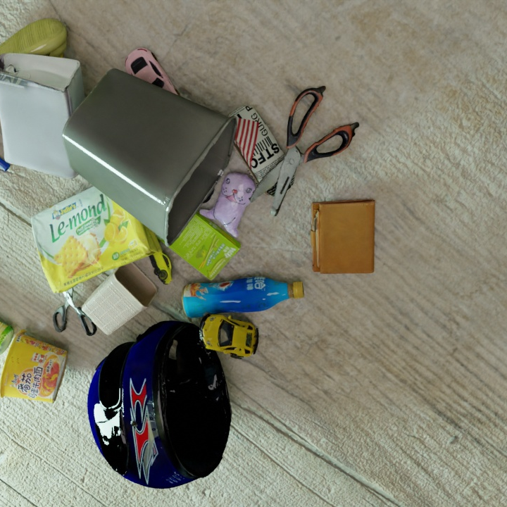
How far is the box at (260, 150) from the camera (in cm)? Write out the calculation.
Opposite edges: (236, 109), (270, 170)
Real size ≈ 11.8 cm
Apparent size = sqrt((270 - 236)^2 + (170 - 109)^2) = 70 px
Focal length ≈ 650 px
Depth = focal length * real size / apparent size = 650 * 11.8 / 70 = 109.6 cm
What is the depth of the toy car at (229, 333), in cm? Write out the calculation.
Opposite edges: (199, 326), (258, 343)
Real size ≈ 11.1 cm
Apparent size = sqrt((258 - 199)^2 + (343 - 326)^2) = 61 px
Depth = focal length * real size / apparent size = 650 * 11.1 / 61 = 118.3 cm
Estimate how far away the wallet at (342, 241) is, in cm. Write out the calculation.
Opposite edges: (342, 200), (342, 273)
Real size ≈ 12.7 cm
Apparent size = 273 - 200 = 73 px
Depth = focal length * real size / apparent size = 650 * 12.7 / 73 = 113.1 cm
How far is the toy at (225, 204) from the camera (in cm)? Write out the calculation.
Opposite edges: (250, 177), (218, 224)
Real size ≈ 10.0 cm
Apparent size = sqrt((250 - 218)^2 + (224 - 177)^2) = 57 px
Depth = focal length * real size / apparent size = 650 * 10.0 / 57 = 114.0 cm
